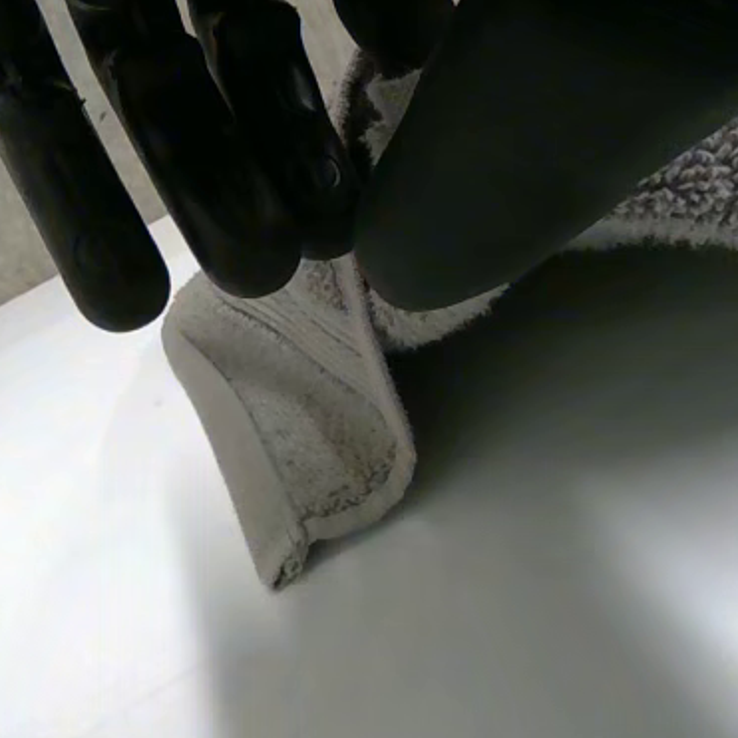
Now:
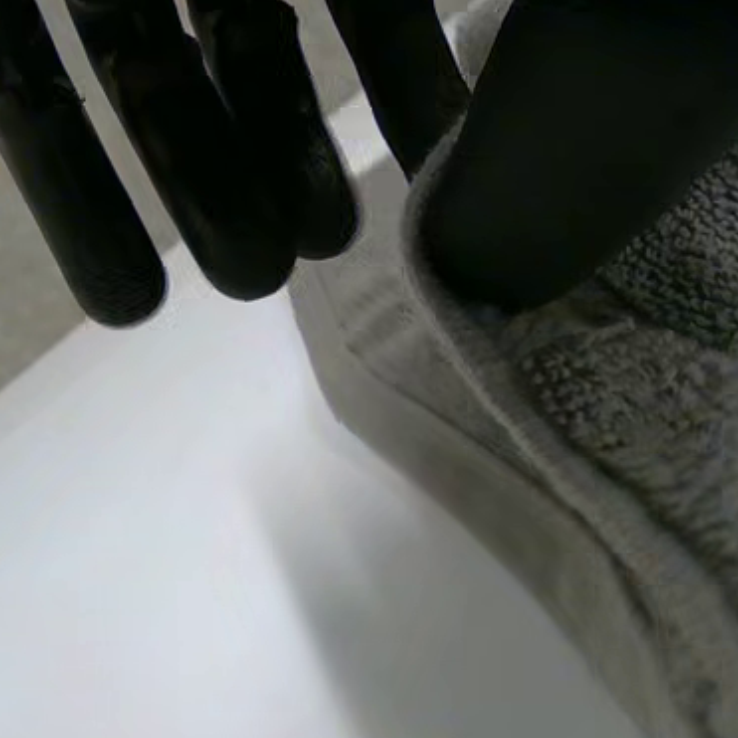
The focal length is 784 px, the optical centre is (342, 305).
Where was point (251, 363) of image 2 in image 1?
[161, 375]
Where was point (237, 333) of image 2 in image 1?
[158, 341]
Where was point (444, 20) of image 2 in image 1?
hidden
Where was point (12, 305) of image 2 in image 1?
out of view
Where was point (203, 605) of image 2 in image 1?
[53, 601]
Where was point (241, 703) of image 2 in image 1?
[58, 699]
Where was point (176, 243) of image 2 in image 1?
hidden
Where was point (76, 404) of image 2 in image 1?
out of view
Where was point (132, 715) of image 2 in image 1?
out of view
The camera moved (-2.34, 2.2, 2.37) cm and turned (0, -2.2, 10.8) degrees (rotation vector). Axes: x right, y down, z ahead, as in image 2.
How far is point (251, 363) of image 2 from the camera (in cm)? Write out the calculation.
Match in image 1: (161, 375)
Lens distortion: small
With the camera's turn undone = (161, 375) rotated by (0, 2.2, -10.8) degrees = (208, 404)
Disparity in x = 208 - 251 = -43 px
Pixels from centre = 208 - 342 = -134 px
Depth = (focal length * move right - pixels from centre * move ahead) / disparity = (784 * (-2.34) - (-134) * 2.37) / (-43) = (-1834.56 - (-317.58)) / (-43) = -1516.98 / (-43) = 35.3 cm
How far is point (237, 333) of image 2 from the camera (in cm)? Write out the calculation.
Match in image 1: (158, 341)
Lens distortion: small
With the camera's turn undone = (158, 341) rotated by (0, 2.2, -10.8) degrees = (199, 371)
Disparity in x = 199 - 237 = -38 px
Pixels from centre = 199 - 342 = -143 px
Depth = (focal length * move right - pixels from centre * move ahead) / disparity = (784 * (-2.34) - (-143) * 2.37) / (-38) = (-1834.56 - (-338.91)) / (-38) = -1495.65 / (-38) = 39.4 cm
